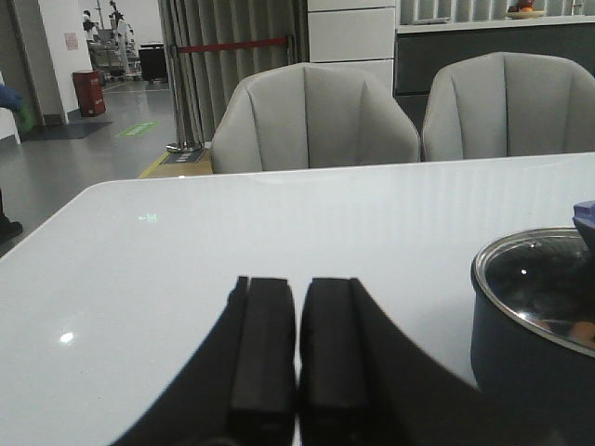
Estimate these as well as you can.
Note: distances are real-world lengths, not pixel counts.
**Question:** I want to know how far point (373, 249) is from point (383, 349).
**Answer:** roughly 19.2 in

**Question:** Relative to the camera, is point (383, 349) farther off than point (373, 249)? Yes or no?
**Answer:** no

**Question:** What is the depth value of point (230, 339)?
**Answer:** roughly 3.3 in

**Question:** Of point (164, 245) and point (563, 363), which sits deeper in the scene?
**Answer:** point (164, 245)

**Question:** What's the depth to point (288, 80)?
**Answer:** roughly 44.8 in

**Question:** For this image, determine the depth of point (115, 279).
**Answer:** roughly 20.7 in

